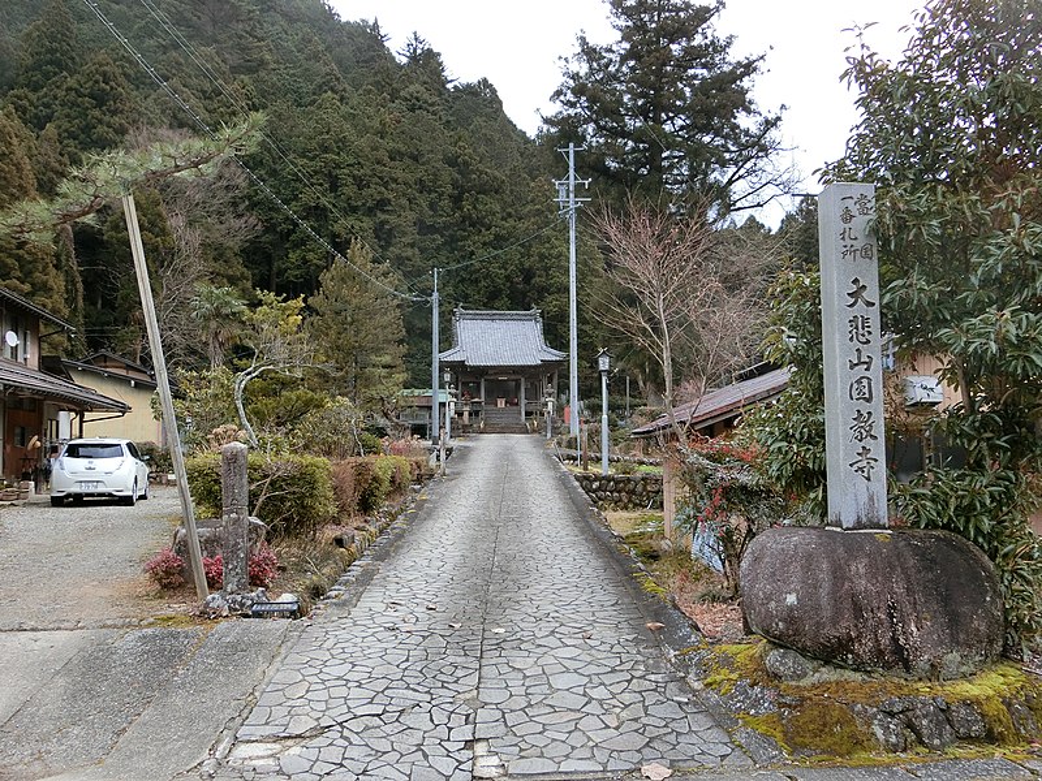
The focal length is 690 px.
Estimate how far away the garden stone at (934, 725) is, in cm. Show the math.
Opposite edges: (917, 703), (948, 747)
True size: about 30.5 cm
Size in pixels = sqrt((948 - 917)^2 + (747 - 703)^2) = 54 px
Distance from the camera = focal length * true size / size in pixels = 690 * 30.5 / 54 = 389.7 cm
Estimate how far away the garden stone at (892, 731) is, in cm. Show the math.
Opposite edges: (888, 714), (888, 751)
True size: about 20.8 cm
Size in pixels = 751 - 714 = 37 px
Distance from the camera = focal length * true size / size in pixels = 690 * 20.8 / 37 = 387.9 cm
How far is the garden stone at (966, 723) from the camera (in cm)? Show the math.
Opposite edges: (948, 720), (984, 721)
True size: about 20.4 cm
Size in pixels = sqrt((984 - 948)^2 + (721 - 720)^2) = 36 px
Distance from the camera = focal length * true size / size in pixels = 690 * 20.4 / 36 = 391.0 cm
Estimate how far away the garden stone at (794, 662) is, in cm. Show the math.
Opposite edges: (763, 654), (811, 676)
True size: about 32.9 cm
Size in pixels = sqrt((811 - 763)^2 + (676 - 654)^2) = 53 px
Distance from the camera = focal length * true size / size in pixels = 690 * 32.9 / 53 = 428.3 cm
